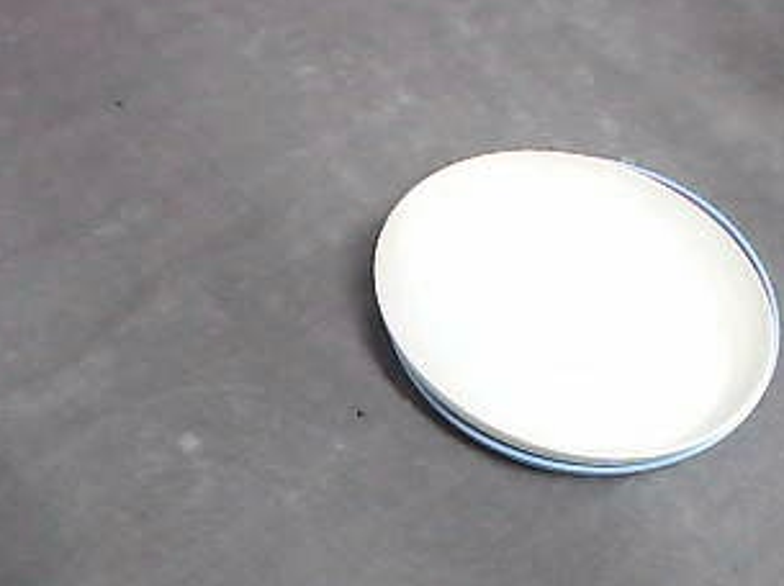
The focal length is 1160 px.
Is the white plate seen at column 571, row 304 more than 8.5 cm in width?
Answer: Yes
